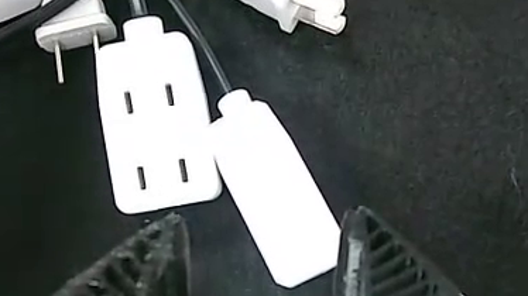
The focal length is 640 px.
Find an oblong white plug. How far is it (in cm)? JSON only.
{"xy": [276, 189], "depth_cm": 16.4}
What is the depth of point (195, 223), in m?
0.192
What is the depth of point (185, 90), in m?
0.177
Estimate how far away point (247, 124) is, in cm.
17.2
